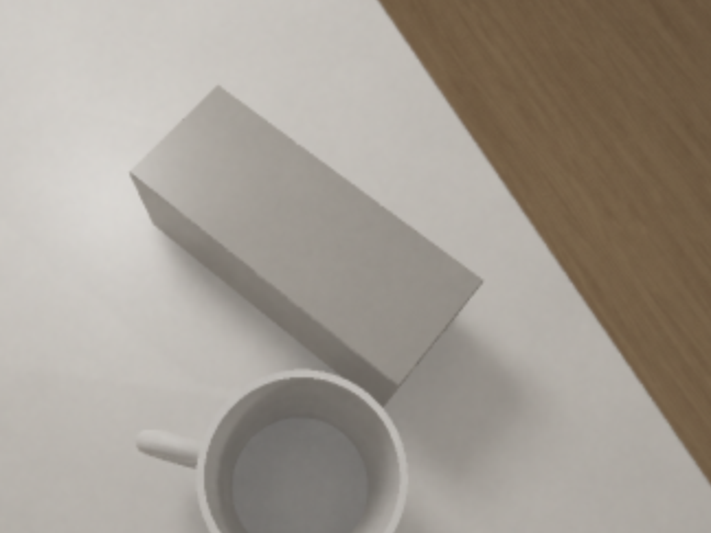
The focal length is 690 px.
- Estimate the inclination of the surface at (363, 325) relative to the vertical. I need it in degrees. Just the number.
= 90
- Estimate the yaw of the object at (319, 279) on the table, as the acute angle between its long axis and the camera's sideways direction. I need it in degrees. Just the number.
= 38
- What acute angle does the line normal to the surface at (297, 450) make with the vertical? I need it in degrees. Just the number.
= 0
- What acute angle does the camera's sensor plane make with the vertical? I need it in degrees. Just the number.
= 69
